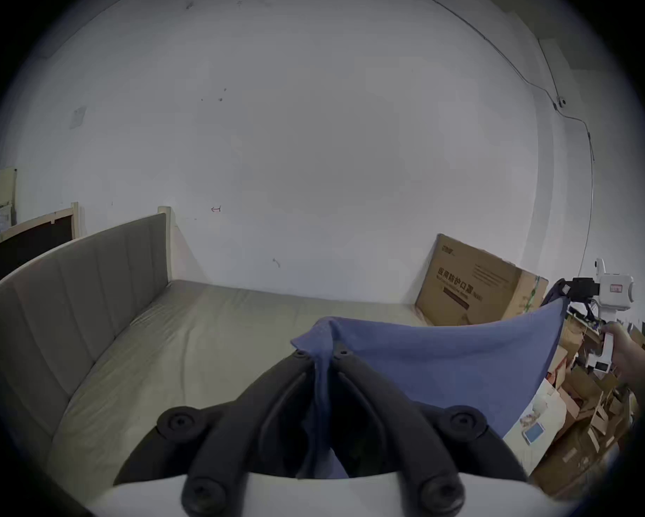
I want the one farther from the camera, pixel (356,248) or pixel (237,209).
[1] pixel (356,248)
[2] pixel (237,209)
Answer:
1
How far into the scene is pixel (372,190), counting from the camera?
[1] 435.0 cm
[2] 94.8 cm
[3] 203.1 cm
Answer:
2
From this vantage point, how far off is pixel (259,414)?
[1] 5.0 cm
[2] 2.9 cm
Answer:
1
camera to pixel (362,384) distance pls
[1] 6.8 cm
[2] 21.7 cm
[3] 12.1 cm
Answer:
1
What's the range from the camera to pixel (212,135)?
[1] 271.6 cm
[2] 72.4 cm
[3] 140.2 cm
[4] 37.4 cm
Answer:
2
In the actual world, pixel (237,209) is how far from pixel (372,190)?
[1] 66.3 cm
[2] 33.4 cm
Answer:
1
